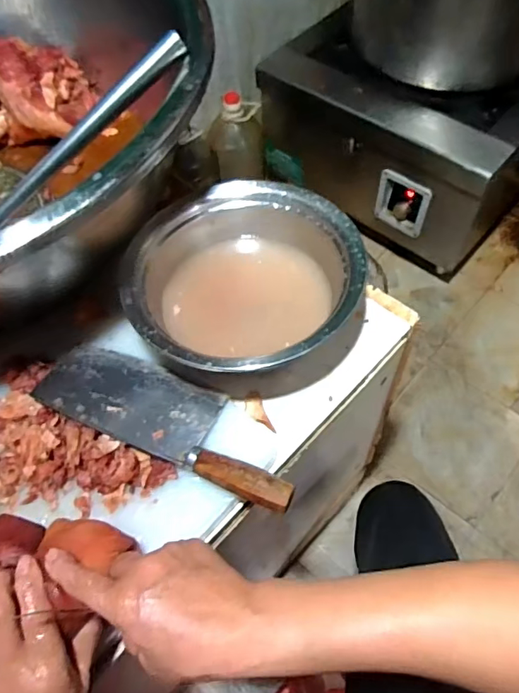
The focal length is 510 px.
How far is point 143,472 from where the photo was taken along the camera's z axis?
19.30 inches

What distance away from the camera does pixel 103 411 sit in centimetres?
51.2

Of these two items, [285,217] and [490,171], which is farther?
[490,171]

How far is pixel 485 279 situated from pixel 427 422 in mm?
476

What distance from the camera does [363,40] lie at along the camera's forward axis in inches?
49.32

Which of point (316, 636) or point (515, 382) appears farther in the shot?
point (515, 382)

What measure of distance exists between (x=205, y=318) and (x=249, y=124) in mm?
1031

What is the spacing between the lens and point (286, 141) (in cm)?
147.0

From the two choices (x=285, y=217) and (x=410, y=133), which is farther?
(x=410, y=133)

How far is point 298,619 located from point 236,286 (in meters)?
0.389

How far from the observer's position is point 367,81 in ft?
4.144

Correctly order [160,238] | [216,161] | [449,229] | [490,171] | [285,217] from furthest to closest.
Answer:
[216,161], [449,229], [490,171], [285,217], [160,238]

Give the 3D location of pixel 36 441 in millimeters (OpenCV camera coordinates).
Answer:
(-222, 94, 505)

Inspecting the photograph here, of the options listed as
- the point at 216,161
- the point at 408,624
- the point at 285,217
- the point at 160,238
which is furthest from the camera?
the point at 216,161

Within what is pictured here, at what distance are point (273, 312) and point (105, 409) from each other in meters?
0.231

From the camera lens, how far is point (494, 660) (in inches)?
11.31

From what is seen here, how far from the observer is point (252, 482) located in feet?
1.488

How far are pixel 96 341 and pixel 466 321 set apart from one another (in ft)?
3.581

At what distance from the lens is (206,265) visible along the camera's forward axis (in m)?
0.611

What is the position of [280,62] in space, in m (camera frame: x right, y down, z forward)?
(0.054, -0.727, 1.299)

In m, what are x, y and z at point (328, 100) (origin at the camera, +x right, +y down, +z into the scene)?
(0.167, -0.599, 1.240)

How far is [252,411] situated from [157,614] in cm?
24.1

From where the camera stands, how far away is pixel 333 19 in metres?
1.319
